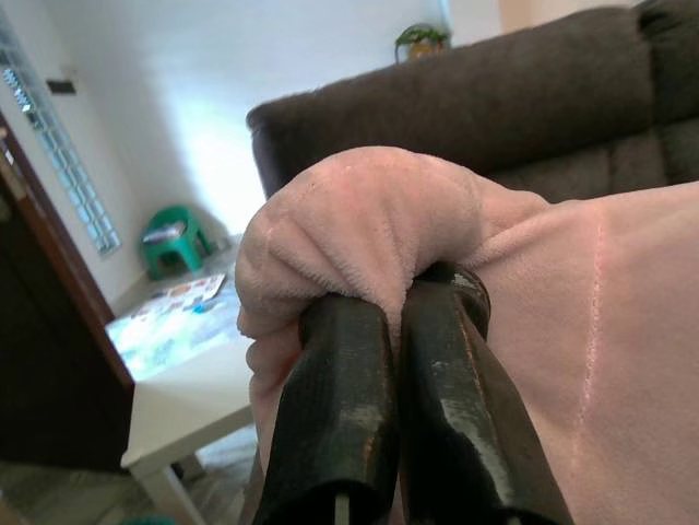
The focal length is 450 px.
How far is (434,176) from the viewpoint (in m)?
0.093

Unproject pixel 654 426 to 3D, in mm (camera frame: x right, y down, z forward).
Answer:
(61, 34, 89)

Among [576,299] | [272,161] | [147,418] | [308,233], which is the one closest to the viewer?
[308,233]

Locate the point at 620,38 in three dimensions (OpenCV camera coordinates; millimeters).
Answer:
(451, -367, 741)

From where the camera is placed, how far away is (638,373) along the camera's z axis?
94 millimetres

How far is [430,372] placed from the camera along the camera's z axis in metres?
0.062

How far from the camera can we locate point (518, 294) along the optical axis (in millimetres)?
107

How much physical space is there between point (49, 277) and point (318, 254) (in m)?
1.135

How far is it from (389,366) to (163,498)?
103.6 cm

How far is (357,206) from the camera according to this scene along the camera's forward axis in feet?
0.268

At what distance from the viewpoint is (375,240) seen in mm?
81

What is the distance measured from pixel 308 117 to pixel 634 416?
0.700 metres

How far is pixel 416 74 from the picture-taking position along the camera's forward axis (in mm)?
724

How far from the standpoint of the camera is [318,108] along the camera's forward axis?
726 millimetres

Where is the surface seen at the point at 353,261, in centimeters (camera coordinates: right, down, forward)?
(0.0, 0.1, 7.8)

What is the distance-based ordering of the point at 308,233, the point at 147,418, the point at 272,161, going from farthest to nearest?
1. the point at 147,418
2. the point at 272,161
3. the point at 308,233

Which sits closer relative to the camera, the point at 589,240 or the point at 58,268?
the point at 589,240

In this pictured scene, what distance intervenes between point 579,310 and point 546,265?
0.013 m

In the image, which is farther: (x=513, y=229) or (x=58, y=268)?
(x=58, y=268)

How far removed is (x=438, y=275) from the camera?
0.303ft

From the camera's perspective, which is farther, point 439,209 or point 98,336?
point 98,336

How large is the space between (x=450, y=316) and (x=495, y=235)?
0.160 feet
